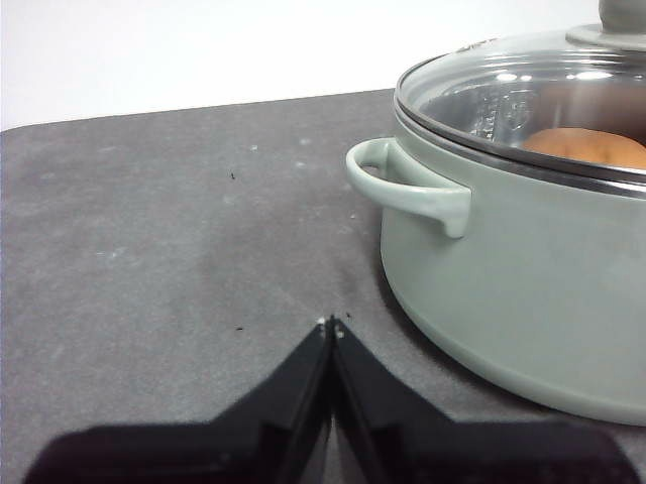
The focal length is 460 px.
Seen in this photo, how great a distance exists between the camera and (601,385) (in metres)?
0.209

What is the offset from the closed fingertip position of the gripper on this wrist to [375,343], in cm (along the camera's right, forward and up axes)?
(2.9, 15.9, -3.8)

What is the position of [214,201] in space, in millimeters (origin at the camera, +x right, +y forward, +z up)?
(-117, 462, 42)

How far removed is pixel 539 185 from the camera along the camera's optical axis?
0.183 metres

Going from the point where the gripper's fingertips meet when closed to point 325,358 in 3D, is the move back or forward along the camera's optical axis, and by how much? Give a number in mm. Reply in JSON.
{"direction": "back", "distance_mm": 26}

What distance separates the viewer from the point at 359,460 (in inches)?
3.31

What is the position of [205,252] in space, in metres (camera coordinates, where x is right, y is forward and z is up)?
(-0.105, 0.386, -0.009)

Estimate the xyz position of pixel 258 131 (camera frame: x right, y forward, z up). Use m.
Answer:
(-0.097, 0.619, 0.150)

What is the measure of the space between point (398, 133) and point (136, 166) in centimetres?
39.9

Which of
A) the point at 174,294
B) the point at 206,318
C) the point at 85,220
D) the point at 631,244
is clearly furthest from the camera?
the point at 85,220

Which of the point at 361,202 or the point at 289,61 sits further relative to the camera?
the point at 289,61

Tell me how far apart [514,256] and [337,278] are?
0.542 feet

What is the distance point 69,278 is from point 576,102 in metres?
0.401

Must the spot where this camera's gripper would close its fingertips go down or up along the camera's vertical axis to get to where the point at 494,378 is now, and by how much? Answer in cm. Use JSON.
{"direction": "down", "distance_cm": 4.5}

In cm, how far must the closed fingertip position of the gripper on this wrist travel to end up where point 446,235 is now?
10.6

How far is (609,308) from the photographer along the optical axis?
189mm

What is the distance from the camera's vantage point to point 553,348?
0.692 ft

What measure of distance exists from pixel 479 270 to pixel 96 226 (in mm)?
359

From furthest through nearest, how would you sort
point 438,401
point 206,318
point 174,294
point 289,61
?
1. point 289,61
2. point 174,294
3. point 206,318
4. point 438,401

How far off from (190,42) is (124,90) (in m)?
0.123

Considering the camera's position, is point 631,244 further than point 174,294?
No

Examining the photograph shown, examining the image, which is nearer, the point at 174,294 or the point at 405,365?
the point at 405,365

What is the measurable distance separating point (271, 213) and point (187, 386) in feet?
0.661

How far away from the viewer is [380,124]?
0.612 meters

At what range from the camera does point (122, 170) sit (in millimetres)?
533

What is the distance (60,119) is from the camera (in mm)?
696

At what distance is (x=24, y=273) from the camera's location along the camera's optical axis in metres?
0.371
